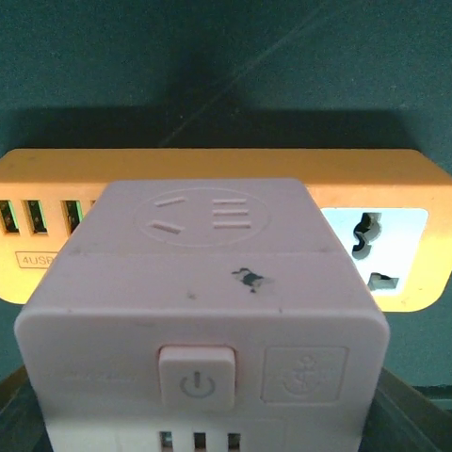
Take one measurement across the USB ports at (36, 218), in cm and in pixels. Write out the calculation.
Real span ≈ 1.1 cm
Edges: (31, 199), (40, 233)
Span in the image = √((40 − 31)² + (233 − 199)²) = 35 px
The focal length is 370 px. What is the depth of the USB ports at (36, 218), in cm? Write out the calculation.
Depth = focal length × real span ÷ span in the image = 370 × 1.1 ÷ 35 = 11.6 cm
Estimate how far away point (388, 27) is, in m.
0.112
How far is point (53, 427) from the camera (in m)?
0.064
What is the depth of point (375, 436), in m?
0.060
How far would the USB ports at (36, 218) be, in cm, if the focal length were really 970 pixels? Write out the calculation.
Depth = focal length × real span ÷ span in the image = 970 × 1.1 ÷ 35 = 30.5 cm
